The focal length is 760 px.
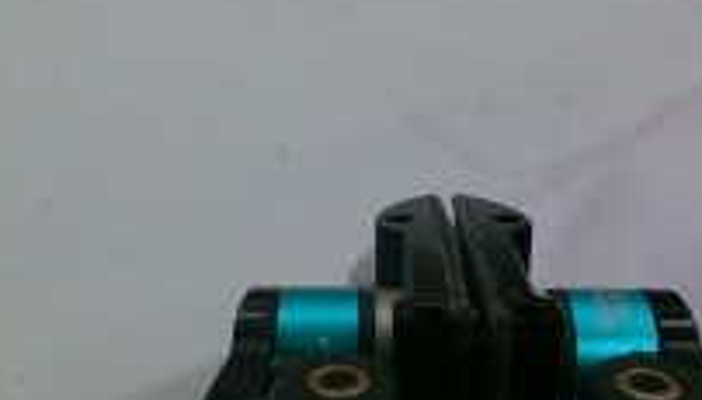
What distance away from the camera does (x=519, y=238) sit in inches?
4.09

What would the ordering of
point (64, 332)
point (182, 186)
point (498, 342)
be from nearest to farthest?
point (498, 342) < point (64, 332) < point (182, 186)

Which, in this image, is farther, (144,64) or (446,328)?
(144,64)

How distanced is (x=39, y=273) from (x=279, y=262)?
0.053 meters

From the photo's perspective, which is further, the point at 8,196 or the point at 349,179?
the point at 349,179

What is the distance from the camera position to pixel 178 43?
22.2 cm

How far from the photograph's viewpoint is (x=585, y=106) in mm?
239

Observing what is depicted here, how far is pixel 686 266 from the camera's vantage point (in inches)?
7.48

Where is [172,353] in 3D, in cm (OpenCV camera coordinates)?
(-3.8, 3.2, 15.9)

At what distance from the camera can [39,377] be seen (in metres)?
0.150

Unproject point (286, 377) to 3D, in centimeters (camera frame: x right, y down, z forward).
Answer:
(-0.6, 1.7, 7.3)

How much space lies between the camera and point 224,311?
0.167 m

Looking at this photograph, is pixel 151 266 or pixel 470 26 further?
pixel 470 26

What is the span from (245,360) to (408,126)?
0.141 meters

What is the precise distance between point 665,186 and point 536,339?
0.476ft

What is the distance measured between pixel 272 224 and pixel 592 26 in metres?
0.151

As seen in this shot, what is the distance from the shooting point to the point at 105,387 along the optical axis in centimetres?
15.1

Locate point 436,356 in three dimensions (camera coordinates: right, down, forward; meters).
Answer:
(0.009, 0.017, 0.082)

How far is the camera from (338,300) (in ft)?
0.293

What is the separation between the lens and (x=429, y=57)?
240 millimetres

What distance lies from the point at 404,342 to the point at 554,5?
22.0 cm

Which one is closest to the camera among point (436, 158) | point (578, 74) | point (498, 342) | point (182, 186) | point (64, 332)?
point (498, 342)
